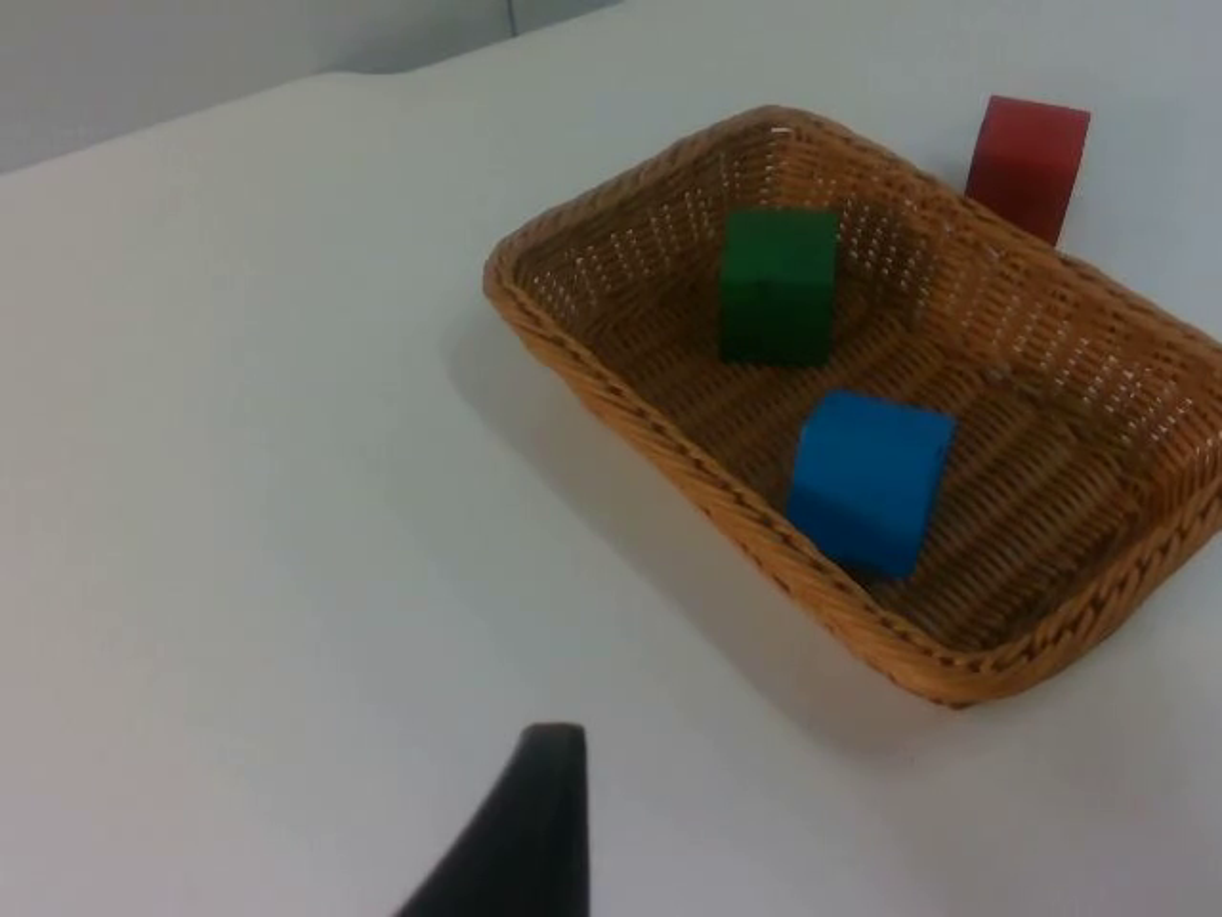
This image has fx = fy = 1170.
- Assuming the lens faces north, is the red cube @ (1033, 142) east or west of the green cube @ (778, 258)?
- East
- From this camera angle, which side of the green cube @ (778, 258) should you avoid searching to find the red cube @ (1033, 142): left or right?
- Left
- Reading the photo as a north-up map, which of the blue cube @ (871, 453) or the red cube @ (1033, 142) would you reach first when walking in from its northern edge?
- The red cube
